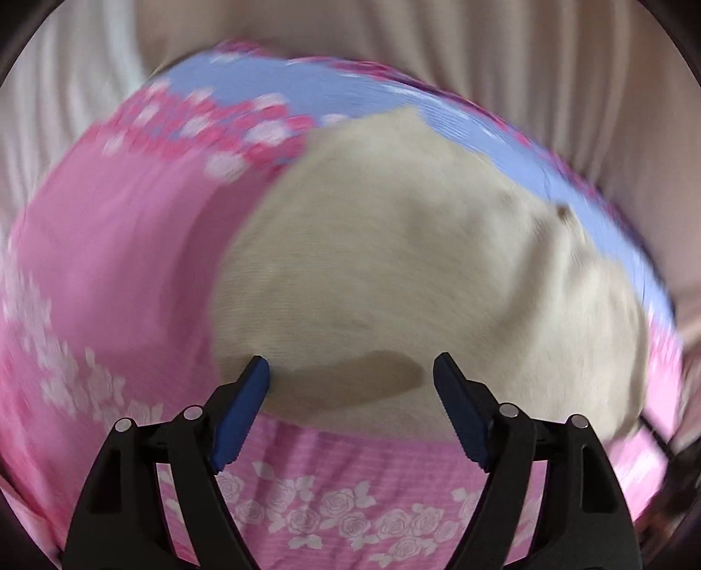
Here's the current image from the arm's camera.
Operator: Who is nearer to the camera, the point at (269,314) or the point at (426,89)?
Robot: the point at (269,314)
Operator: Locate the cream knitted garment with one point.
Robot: (394,272)
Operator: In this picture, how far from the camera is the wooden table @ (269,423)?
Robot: I don't see any wooden table in this image.
